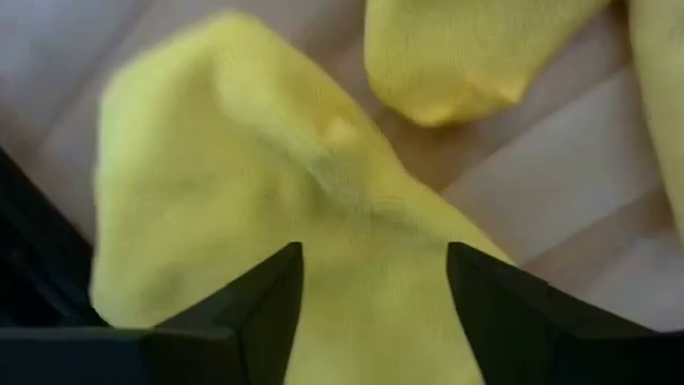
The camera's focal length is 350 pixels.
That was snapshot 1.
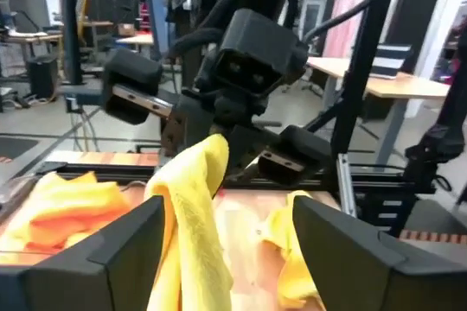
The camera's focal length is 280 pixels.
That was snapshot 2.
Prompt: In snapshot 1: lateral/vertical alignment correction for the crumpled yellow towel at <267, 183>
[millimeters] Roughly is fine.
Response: You'd go 38 mm to the left and 18 mm up.

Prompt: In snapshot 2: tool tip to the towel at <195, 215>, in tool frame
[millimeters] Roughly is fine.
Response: The move is 14 mm to the left, 10 mm down and 9 mm forward.

